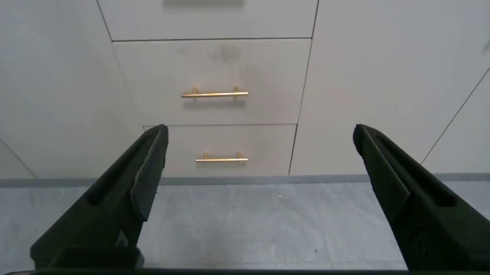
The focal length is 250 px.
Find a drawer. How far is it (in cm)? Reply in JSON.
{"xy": [259, 66], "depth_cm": 54.7}
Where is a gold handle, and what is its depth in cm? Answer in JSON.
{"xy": [237, 92], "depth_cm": 57.2}
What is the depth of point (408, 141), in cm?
72.2
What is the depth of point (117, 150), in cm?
73.6
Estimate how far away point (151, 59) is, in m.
0.54
